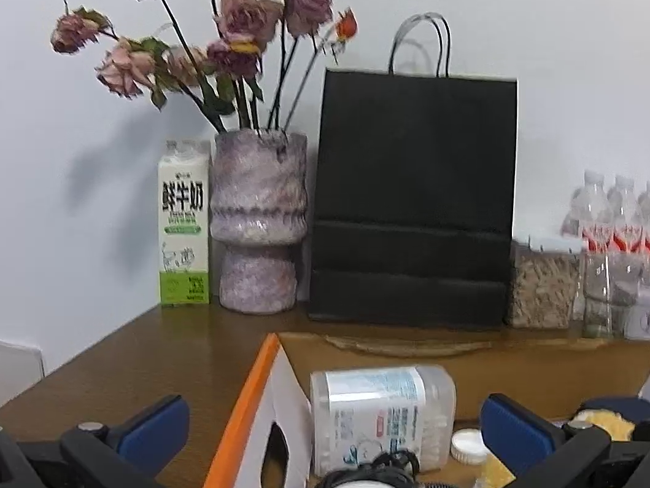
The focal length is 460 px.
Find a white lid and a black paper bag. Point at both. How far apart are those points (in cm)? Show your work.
White lid: at (469, 445), depth ≈ 29.0 cm
Black paper bag: at (413, 200), depth ≈ 56.7 cm
Offset in the image plane ≈ 21.7 cm
Depth offset = 56.7 - 29.0 = 27.7 cm
Distance = √(offset in the image plane² + depth offset²) = √(21.7² + 27.7²) = 35.2 cm
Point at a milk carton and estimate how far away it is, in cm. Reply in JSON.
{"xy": [183, 230], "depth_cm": 61.5}
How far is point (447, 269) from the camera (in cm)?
57.5
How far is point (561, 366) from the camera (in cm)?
32.3
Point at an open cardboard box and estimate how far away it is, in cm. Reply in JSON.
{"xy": [236, 452], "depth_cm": 18.0}
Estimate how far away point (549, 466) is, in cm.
7.7
